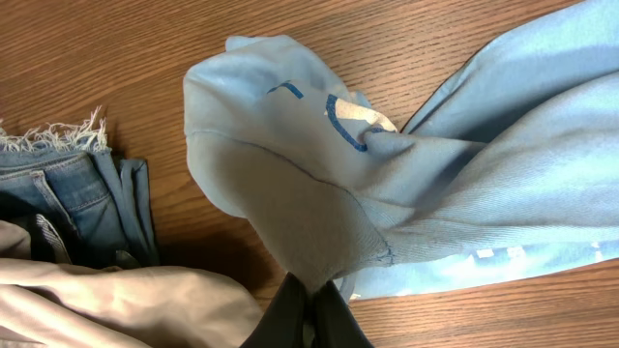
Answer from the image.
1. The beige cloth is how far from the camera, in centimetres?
~19.2 centimeters.
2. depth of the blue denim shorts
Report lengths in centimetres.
~25.3 centimeters.
